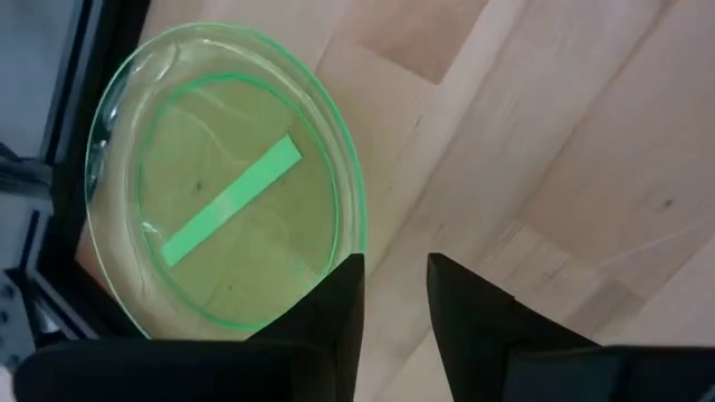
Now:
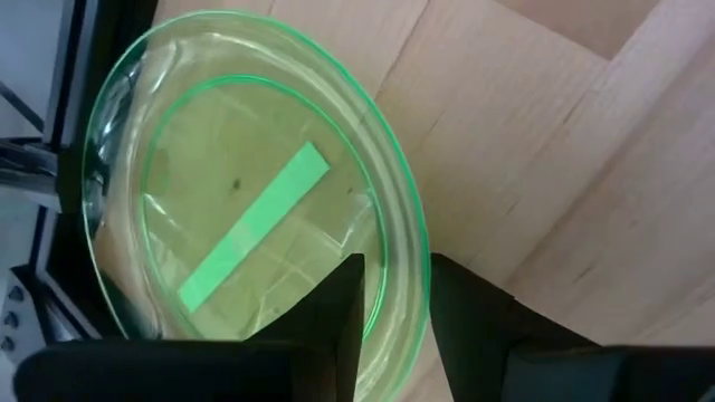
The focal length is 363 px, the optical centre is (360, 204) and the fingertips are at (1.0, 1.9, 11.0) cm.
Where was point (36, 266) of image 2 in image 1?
[26, 266]
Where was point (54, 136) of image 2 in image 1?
[49, 153]
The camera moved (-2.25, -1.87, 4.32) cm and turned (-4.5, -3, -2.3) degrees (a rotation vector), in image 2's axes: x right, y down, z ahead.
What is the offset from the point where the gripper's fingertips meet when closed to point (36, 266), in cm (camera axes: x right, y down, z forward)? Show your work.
Match in image 1: (26, 266)
Lens distortion: small
Without the rotation = (26, 266) rotated by (4.5, 3, 2.3) degrees = (61, 223)
Disparity in y = 223 - 266 = -43 px
Pixels from centre = 223 - 204 = 19 px
Depth = (focal length * move down - pixels from centre * move ahead) / disparity = (363 * (-1.87) - 19 * 4.32) / (-43) = (-678.81 - 82.08) / (-43) = -760.89 / (-43) = 17.7 cm
Right of the camera ≈ -16.1 cm
Down from the camera ≈ 3.0 cm
Offset = (right, down, depth) - fingertips = (-16.1, 3.0, 17.7) - (1.0, 1.9, 11.0) = (-17.1, 1.1, 6.7) cm
Between the fingers? no
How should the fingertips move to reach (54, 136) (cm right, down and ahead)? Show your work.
Match in image 1: (49, 153)
Lens distortion: small
Without the rotation = (49, 153) rotated by (4.5, 3, 2.3) degrees = (79, 115)
Disparity in x = 79 - 54 = 25 px
Pixels from centre = 79 - 360 = -281 px
Depth = (focal length * move right - pixels from centre * move ahead) / disparity = (363 * (-2.25) - (-281) * 4.32) / 25 = (-816.75 - (-1213.92)) / 25 = 397.17 / 25 = 15.9 cm
Right of the camera ≈ -13.7 cm
Down from the camera ≈ -3.0 cm
Offset = (right, down, depth) - fingertips = (-13.7, -3.0, 15.9) - (1.0, 1.9, 11.0) = (-14.7, -4.9, 4.9) cm
Between the fingers? no
